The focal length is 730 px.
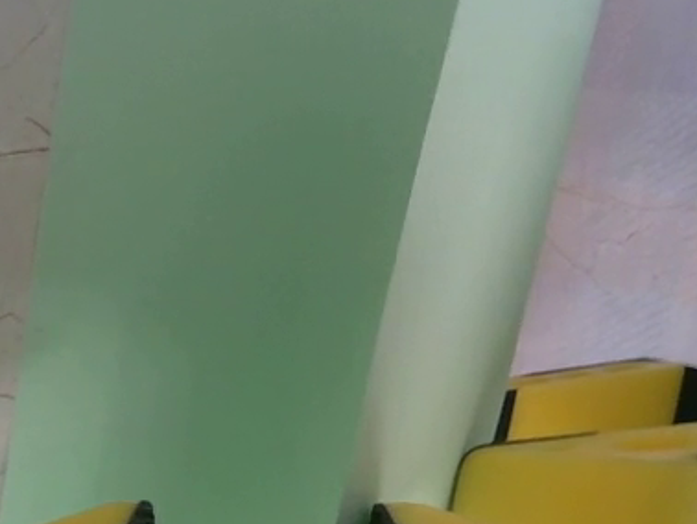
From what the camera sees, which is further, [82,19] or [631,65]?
[631,65]

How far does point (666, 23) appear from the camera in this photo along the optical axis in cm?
29.2

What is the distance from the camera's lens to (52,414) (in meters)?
0.115

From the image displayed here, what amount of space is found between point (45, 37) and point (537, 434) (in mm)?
139

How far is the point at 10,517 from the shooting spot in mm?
114

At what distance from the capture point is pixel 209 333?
5.01 inches

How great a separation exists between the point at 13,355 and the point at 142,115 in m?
0.044

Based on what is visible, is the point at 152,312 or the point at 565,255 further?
the point at 565,255

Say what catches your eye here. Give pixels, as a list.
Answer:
- paper (229, 283)

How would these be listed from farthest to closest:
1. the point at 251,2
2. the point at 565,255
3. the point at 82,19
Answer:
the point at 565,255 → the point at 251,2 → the point at 82,19

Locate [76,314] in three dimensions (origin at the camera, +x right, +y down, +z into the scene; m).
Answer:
(-0.045, 0.009, 0.114)

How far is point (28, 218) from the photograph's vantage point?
0.105 meters

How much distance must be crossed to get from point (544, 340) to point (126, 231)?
0.193m

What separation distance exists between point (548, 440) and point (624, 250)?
0.701ft

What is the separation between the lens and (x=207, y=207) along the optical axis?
126 millimetres

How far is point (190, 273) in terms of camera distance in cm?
12.5

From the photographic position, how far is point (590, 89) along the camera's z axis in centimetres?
25.2

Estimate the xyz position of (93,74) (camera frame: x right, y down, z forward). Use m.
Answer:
(-0.040, -0.029, 0.108)
